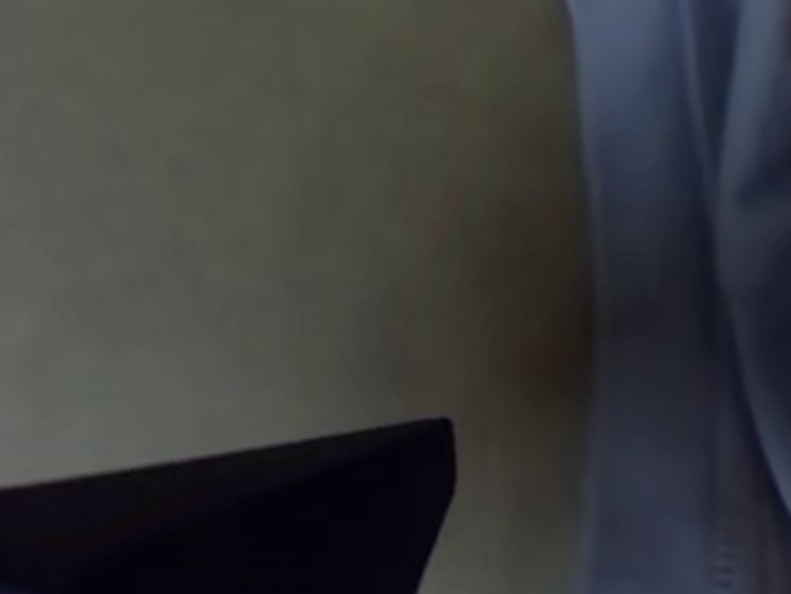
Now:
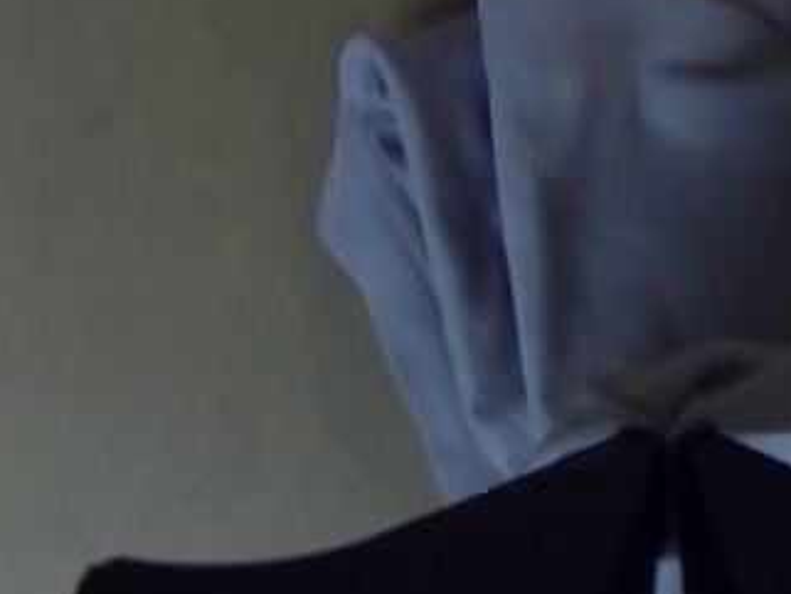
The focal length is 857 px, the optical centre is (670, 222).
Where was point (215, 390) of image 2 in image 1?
[277, 142]
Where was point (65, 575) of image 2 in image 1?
out of view
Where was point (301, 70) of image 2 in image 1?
out of view
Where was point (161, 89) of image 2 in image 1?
out of view
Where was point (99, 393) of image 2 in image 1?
[102, 104]
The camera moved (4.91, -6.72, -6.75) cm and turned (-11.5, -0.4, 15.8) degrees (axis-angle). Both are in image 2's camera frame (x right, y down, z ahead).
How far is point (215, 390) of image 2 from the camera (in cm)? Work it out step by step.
Same point in image 1: (277, 142)
Lens distortion: too large to triangulate
Depth: about 20.3 cm
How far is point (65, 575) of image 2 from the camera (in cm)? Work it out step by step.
Same point in image 1: out of view, so can't triangulate
Depth: about 19.2 cm
